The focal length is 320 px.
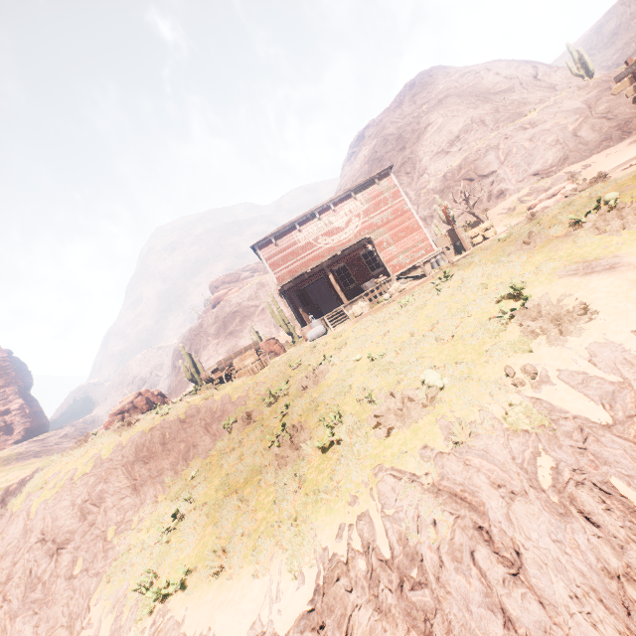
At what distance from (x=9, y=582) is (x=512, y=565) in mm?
12593

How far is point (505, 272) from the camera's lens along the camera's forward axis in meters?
9.59

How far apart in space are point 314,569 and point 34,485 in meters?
12.9

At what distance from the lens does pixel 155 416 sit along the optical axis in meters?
14.1

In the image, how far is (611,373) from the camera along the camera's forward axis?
4.95 metres

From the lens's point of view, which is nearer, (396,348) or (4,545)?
(396,348)

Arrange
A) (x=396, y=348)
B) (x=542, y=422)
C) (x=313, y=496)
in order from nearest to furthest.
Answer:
(x=542, y=422), (x=313, y=496), (x=396, y=348)

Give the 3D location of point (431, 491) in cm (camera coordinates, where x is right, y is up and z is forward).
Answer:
(180, -275, 504)

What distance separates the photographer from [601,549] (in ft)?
12.4

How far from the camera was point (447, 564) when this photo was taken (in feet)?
14.1

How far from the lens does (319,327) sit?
16828 millimetres

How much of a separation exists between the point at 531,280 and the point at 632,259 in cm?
195

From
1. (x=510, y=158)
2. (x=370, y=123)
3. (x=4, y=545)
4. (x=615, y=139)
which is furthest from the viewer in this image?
(x=370, y=123)

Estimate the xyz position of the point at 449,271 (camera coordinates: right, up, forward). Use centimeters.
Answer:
(492, 173, 1189)

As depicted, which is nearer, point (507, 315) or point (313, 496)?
point (313, 496)

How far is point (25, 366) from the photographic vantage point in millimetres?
63875

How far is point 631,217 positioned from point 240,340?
154ft

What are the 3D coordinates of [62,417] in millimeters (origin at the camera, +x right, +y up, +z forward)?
(-57435, -22416, 71375)

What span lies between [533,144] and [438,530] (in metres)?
34.7

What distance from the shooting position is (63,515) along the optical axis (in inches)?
403

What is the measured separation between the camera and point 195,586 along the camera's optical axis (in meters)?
6.47

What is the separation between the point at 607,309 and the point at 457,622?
226 inches

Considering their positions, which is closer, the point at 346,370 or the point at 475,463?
the point at 475,463
